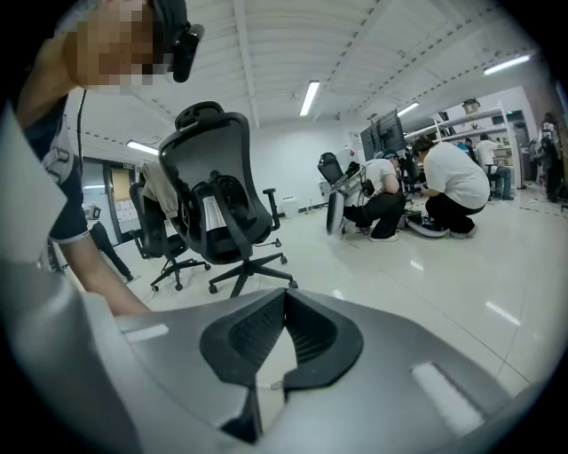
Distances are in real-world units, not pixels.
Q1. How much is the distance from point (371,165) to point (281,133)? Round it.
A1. Straight line: 3.3 m.

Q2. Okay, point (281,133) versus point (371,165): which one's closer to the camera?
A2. Point (371,165), it seems.

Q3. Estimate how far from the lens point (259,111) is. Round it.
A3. Approximately 2.8 m.

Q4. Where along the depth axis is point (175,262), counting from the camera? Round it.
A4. 1.1 m from the camera.

